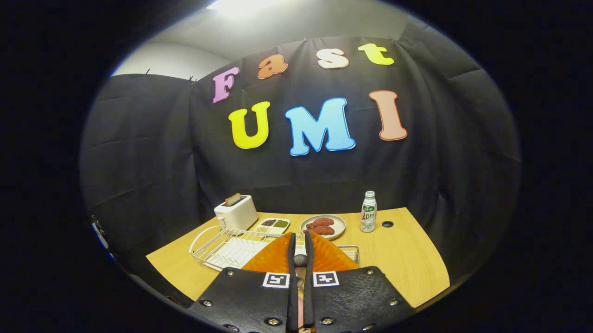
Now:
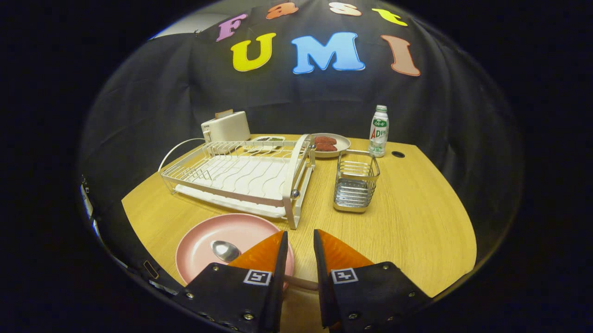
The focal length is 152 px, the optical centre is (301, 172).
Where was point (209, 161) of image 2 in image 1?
[227, 243]
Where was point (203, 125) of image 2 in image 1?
[216, 210]
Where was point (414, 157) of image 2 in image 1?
[402, 223]
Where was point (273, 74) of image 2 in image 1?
[272, 154]
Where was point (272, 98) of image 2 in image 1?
[274, 179]
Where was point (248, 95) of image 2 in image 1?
[252, 175]
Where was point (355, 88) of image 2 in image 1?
[347, 167]
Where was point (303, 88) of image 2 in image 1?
[301, 170]
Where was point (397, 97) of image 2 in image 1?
[386, 167]
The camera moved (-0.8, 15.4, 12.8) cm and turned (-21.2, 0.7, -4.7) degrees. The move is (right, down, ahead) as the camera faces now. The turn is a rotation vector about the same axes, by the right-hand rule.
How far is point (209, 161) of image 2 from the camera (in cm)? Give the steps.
Match in image 1: (227, 243)
Lens distortion: too large to triangulate
Estimated depth ≈ 50.6 cm
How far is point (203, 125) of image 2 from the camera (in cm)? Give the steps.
Match in image 1: (216, 210)
Lens distortion: too large to triangulate
Estimated depth ≈ 48.7 cm
